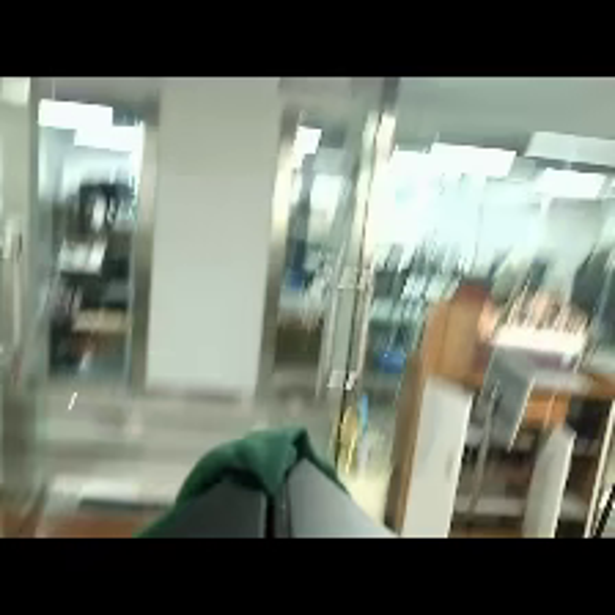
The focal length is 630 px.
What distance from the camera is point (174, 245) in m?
2.557

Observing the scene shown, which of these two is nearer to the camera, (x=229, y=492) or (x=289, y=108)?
(x=229, y=492)

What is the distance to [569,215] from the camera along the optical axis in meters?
2.490

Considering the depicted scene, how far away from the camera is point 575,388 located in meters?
2.431

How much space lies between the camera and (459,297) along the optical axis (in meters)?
2.435

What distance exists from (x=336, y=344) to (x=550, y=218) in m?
0.981

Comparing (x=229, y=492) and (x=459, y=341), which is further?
(x=459, y=341)

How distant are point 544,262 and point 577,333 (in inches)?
12.15

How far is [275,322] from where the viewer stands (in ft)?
8.649

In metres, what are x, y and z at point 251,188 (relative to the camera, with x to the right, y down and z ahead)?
(-0.063, -0.611, 2.500)

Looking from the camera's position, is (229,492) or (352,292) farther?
(352,292)

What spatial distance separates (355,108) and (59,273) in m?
1.367

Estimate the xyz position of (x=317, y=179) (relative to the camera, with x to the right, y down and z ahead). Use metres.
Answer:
(0.200, -0.647, 2.513)

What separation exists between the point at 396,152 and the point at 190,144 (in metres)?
0.808

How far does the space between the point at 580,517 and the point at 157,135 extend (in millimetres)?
2259

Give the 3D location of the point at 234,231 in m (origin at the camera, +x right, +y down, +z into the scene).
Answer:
(-0.130, -0.443, 2.538)

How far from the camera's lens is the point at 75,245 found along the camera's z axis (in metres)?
2.585

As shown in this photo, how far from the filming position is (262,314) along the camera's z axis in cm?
261.2

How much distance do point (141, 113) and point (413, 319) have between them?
4.474ft

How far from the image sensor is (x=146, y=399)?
8.898 ft

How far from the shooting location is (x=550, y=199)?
248.6cm
